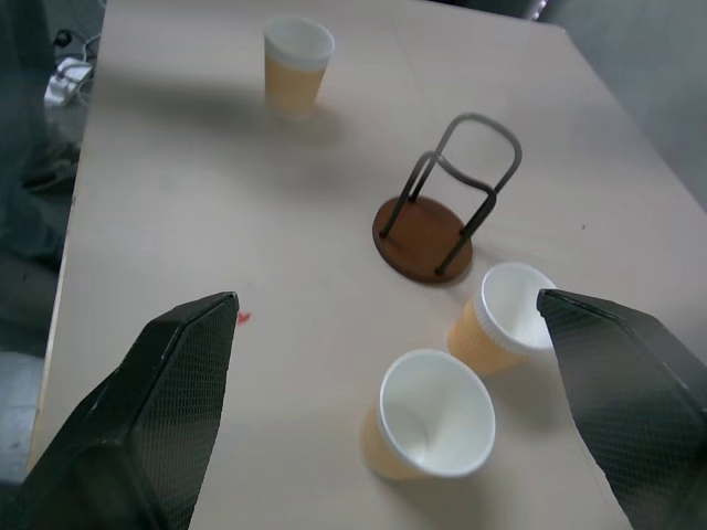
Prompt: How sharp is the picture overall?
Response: The picture is slightly soft and hazy, but the main objects are still clear.

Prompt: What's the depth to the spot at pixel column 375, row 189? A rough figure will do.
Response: 466 millimetres

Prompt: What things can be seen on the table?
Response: Three paper cups and a wire holder with a round brown base

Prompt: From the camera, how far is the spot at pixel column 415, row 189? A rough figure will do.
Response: 465 millimetres

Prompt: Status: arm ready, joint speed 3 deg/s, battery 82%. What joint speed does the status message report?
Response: The reported joint speed is 3 deg/s.

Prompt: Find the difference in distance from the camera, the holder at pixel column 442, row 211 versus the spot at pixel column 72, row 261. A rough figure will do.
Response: 127 millimetres

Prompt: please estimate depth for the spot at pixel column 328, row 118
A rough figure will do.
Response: 509 millimetres

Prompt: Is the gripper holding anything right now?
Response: No, the gripper's jaws are open and nothing is held between them.

